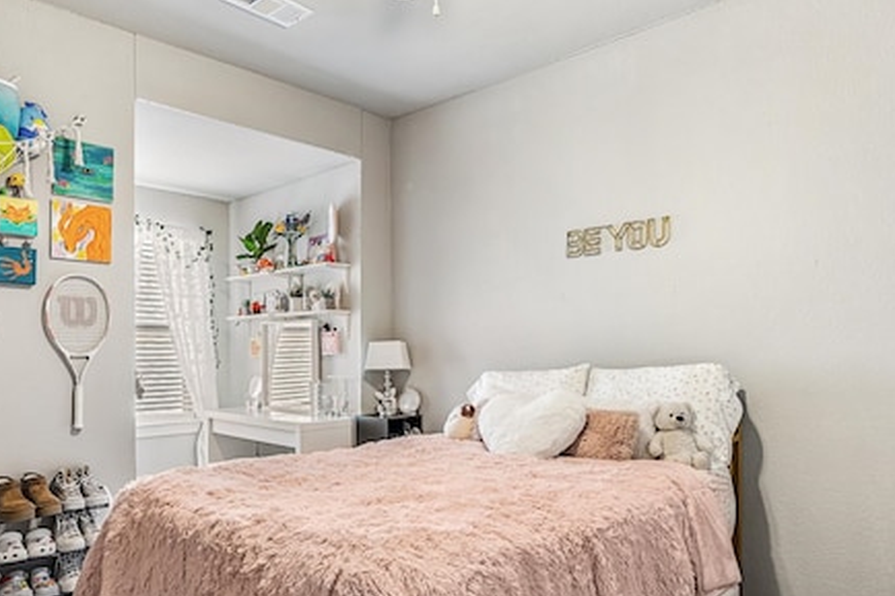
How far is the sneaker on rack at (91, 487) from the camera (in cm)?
291.8
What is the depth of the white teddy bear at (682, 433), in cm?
255.5
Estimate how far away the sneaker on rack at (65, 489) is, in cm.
285.0
